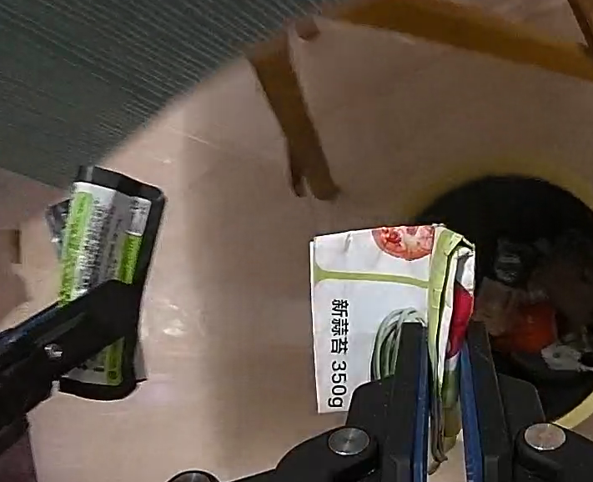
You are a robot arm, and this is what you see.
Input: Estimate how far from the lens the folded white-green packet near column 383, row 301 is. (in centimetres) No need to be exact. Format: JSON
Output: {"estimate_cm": 12}
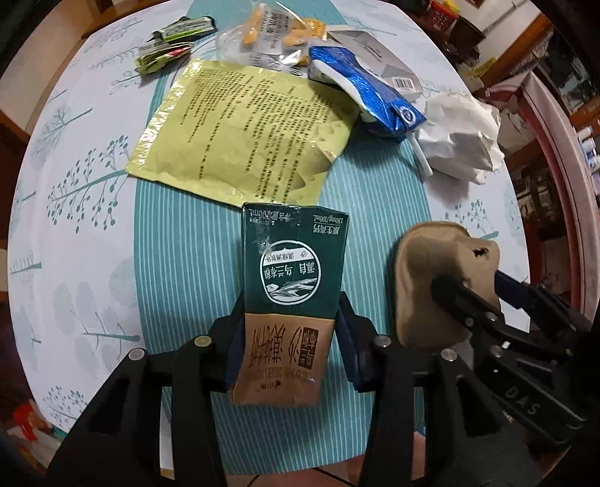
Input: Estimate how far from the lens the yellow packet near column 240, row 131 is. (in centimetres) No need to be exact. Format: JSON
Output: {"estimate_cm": 16}
